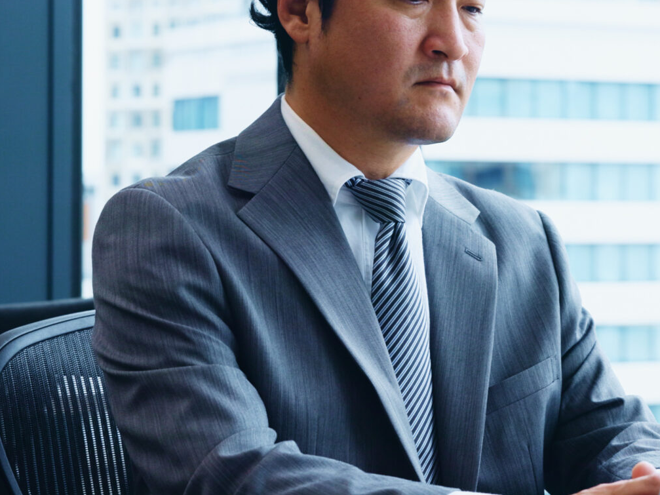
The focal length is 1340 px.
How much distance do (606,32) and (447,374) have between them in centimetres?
107

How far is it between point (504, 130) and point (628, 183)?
0.87 ft

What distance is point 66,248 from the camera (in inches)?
150

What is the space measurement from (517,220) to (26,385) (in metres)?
0.59

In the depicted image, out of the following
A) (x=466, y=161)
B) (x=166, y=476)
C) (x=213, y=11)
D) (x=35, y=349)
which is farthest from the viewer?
(x=213, y=11)

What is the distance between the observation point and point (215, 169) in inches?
58.5

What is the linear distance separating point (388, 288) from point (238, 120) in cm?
186

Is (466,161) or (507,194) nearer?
(507,194)

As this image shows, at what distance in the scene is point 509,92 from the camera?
8.08 feet

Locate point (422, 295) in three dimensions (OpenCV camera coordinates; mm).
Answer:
(104, 53, 1496)

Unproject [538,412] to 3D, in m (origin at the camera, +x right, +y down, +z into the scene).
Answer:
(0.24, 0.19, 1.51)

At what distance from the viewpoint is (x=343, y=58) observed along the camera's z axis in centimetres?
149

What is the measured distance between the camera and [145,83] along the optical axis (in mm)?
3619

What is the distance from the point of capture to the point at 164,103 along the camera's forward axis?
3574 millimetres

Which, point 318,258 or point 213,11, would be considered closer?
point 318,258

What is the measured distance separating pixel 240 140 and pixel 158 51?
2.14 metres

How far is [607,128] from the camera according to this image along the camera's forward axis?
92.9 inches

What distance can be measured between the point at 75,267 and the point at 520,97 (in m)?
1.74

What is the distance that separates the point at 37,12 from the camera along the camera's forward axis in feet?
12.3

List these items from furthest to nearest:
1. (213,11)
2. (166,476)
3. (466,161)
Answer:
(213,11), (466,161), (166,476)

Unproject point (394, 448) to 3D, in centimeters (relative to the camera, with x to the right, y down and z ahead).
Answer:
(7, 21, 139)

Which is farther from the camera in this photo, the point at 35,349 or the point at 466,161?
the point at 466,161

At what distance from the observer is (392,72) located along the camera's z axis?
4.81 feet
